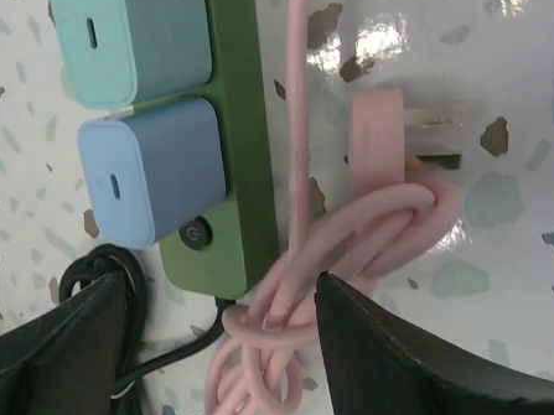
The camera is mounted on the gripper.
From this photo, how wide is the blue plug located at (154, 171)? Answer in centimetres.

That'd be about 4.8 cm.

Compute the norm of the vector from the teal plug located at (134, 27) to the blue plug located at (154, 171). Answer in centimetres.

Straight line: 4.1 cm.

